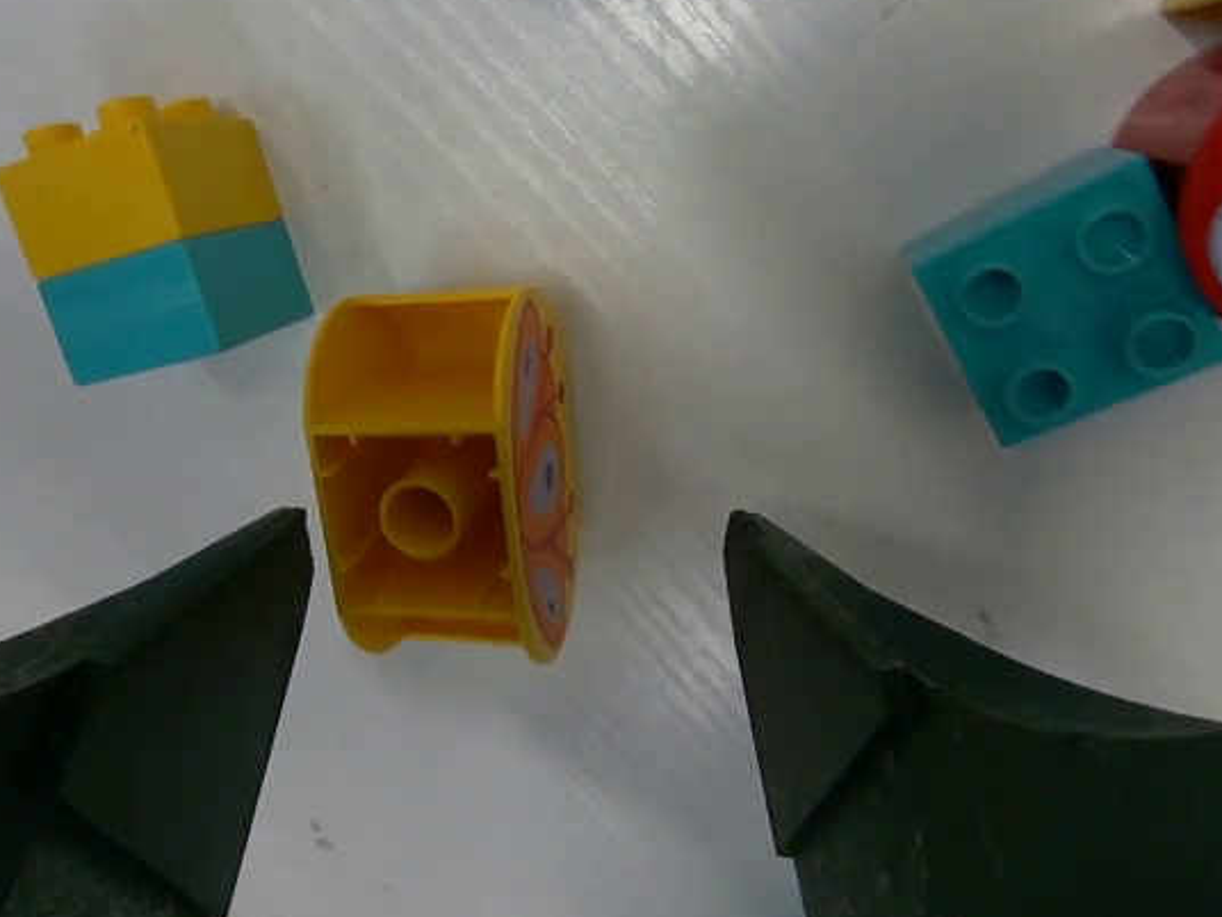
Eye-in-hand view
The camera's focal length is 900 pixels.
Query: For a 1 centimetre opening, is the yellow studded plastic brick at column 156, row 176 narrow enough? Reply YES or NO.
Result: NO
Query: What's the real length of the yellow studded plastic brick at column 156, row 176, longest dimension? A rough figure will do.
Result: 4 centimetres
Query: Estimate how far from the lens the yellow studded plastic brick at column 156, row 176 is. A rough figure will do.
Result: 14 centimetres
